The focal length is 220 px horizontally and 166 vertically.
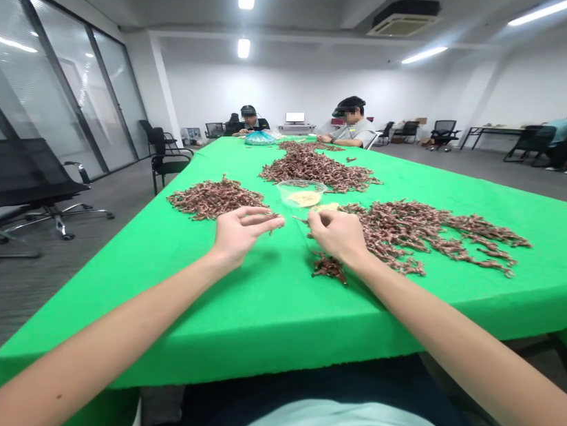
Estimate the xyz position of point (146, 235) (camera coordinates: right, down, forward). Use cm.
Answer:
(-29.3, 6.3, 45.7)

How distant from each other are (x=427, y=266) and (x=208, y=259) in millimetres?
361

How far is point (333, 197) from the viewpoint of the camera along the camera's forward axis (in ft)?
2.23

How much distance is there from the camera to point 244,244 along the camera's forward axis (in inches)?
12.27

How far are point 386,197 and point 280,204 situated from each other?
1.050 ft

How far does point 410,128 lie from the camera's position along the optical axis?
7630 millimetres

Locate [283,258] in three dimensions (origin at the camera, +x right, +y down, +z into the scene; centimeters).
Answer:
(0.0, 10.6, 39.8)

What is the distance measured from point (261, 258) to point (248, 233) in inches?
3.95

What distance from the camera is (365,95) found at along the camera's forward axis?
656.4 centimetres

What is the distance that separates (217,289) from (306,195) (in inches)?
16.46

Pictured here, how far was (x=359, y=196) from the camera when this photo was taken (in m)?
0.68

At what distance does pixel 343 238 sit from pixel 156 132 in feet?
8.25

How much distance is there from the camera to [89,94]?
4.92m

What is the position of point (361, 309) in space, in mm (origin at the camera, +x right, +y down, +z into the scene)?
(100, 164, 300)

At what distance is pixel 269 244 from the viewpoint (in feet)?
1.45

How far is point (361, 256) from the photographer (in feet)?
1.04

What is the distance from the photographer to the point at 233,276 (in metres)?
0.35
